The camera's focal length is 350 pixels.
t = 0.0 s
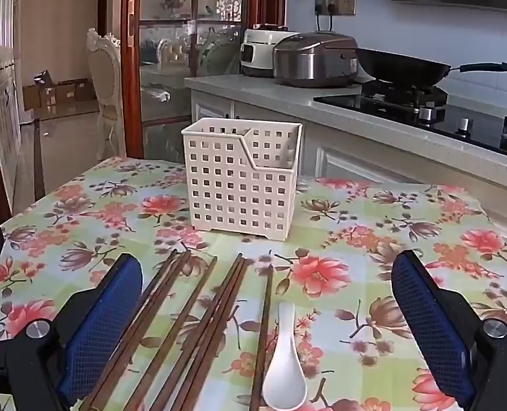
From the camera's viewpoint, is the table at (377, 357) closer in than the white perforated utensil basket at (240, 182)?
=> Yes.
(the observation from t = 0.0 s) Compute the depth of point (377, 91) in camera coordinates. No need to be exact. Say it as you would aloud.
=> Ninety-seven centimetres.
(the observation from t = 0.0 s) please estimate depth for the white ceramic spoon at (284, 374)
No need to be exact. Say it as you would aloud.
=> Twenty-eight centimetres.
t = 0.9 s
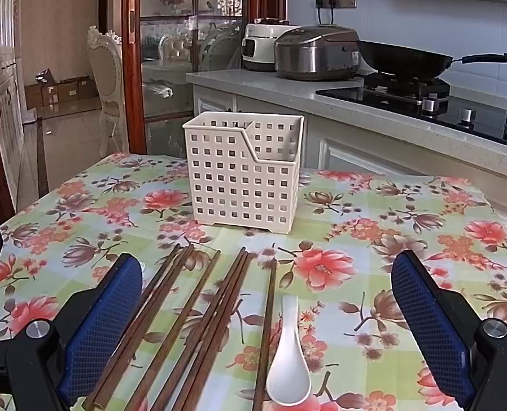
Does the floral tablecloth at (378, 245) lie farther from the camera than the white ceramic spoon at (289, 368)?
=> Yes.
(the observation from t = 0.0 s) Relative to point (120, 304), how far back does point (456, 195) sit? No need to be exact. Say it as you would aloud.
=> Fifty-one centimetres.
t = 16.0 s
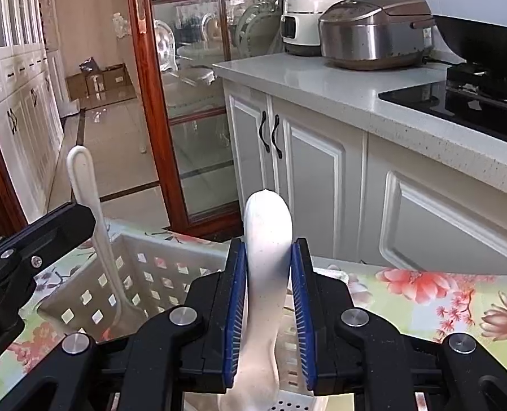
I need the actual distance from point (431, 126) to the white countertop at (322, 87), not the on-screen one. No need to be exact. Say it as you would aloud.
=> Thirty-three centimetres.
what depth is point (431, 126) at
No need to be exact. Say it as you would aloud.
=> Forty-seven centimetres.
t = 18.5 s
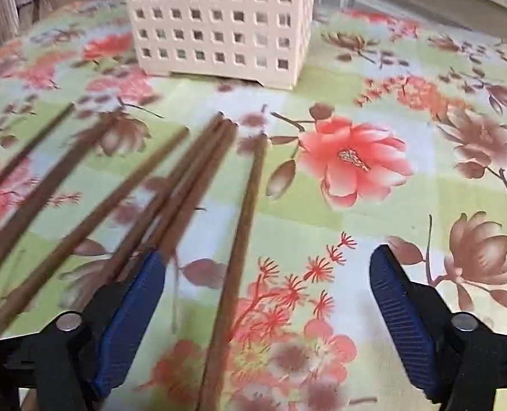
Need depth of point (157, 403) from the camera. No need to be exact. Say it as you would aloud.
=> Twelve centimetres.
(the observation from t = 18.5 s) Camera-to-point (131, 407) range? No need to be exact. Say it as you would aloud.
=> Twelve centimetres.
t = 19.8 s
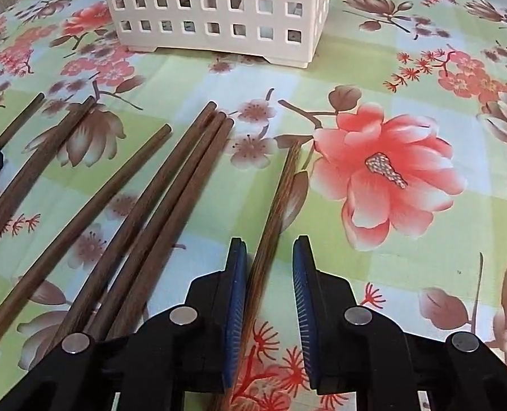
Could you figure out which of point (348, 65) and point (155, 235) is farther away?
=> Point (348, 65).
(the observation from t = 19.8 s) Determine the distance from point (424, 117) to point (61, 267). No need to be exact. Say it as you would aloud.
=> Twenty centimetres.
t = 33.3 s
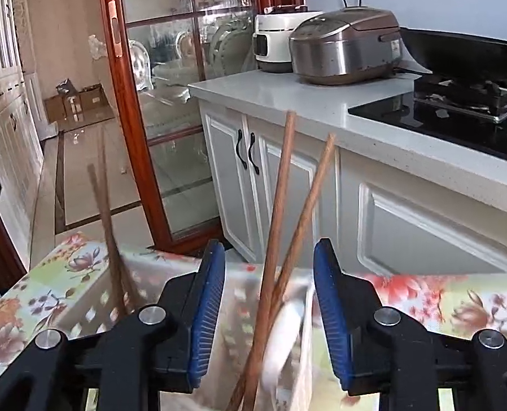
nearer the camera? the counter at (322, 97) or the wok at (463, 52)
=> The wok.
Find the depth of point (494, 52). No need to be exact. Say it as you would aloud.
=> Forty-six centimetres.
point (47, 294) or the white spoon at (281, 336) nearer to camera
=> The white spoon at (281, 336).
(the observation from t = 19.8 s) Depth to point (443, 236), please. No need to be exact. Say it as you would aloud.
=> Thirteen centimetres.
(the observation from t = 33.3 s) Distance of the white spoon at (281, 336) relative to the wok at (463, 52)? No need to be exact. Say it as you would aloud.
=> Fifty-nine centimetres.
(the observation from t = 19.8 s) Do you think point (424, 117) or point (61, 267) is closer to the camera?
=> Point (61, 267).
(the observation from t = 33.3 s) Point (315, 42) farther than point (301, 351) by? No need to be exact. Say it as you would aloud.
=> Sixty-six centimetres.
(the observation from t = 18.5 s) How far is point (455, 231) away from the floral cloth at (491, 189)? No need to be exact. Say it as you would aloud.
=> Five centimetres.
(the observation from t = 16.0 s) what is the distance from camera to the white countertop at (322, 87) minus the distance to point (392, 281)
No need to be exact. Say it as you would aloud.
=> Thirty-eight centimetres.
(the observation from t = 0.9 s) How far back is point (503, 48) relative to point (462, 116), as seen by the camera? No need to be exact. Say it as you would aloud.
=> Nineteen centimetres.
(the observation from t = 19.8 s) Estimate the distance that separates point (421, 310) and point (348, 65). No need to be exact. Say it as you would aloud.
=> Fifteen centimetres.
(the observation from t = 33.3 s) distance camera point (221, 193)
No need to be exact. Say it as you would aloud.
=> One hundred thirty-nine centimetres.
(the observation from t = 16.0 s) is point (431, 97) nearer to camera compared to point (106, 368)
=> No.
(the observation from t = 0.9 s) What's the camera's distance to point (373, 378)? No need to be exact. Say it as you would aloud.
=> Twenty-seven centimetres.
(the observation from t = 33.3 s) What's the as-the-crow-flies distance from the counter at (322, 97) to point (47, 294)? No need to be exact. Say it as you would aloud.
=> Seventy-three centimetres.
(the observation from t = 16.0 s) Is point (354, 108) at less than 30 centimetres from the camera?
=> No.
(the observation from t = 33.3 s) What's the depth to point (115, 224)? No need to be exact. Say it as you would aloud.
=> Two hundred three centimetres.
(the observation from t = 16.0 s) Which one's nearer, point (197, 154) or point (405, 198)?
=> Point (405, 198).
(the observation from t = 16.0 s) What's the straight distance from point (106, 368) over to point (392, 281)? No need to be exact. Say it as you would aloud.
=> Thirty-four centimetres.
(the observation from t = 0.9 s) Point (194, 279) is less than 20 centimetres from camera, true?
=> No.
